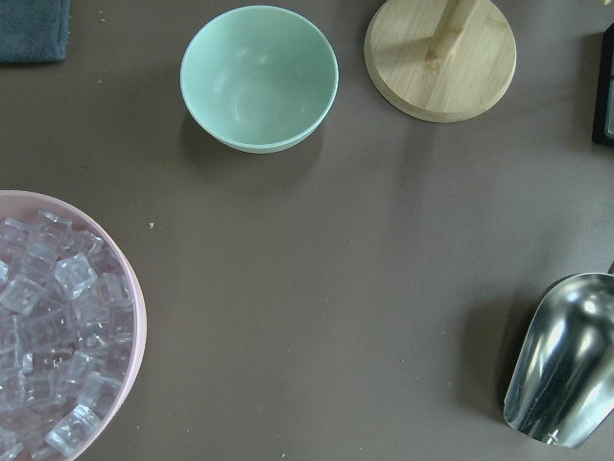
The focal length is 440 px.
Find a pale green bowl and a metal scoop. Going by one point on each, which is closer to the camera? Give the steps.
Pale green bowl: at (261, 72), depth ~ 42.3 cm
Metal scoop: at (559, 398), depth ~ 36.0 cm
Comparison: 36.0 < 42.3
Closer to the camera: metal scoop
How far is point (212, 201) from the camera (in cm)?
41.2
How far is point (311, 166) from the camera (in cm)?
42.0
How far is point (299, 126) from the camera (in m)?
0.397
